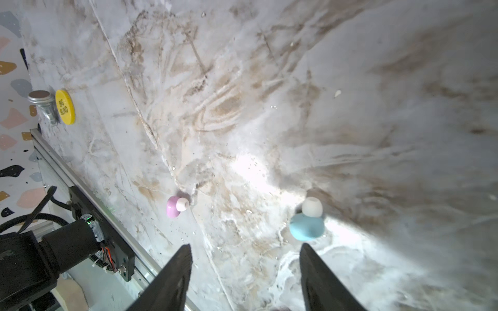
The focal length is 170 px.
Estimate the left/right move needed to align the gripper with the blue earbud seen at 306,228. 3.9 cm right
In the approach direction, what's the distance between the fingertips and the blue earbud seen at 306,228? 1.8 cm
